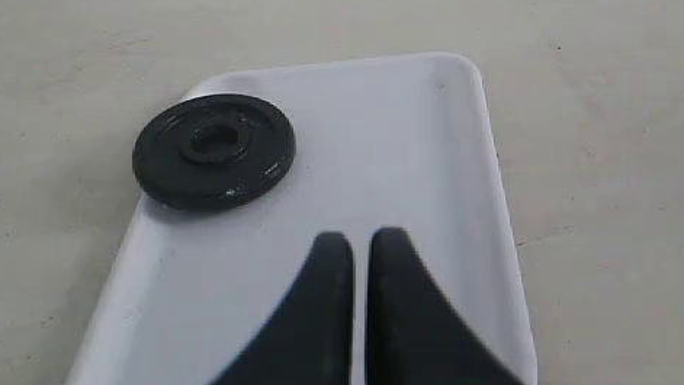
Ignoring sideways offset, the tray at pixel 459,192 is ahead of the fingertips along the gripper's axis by 23 centimetres.
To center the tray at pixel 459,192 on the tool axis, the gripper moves 5 centimetres to the right and 11 centimetres down.
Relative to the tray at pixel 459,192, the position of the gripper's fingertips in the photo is lower.
